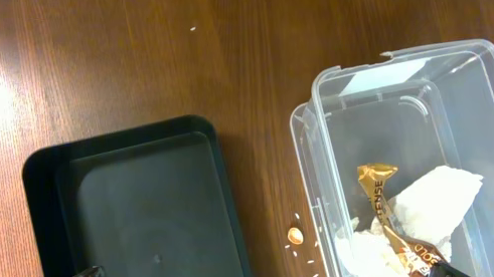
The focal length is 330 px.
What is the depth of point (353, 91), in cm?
36.0
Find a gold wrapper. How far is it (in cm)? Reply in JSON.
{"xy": [417, 252], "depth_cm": 33.6}
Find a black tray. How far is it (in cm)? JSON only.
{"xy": [128, 190], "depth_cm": 35.2}
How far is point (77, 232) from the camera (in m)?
0.34
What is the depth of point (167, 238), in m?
0.35
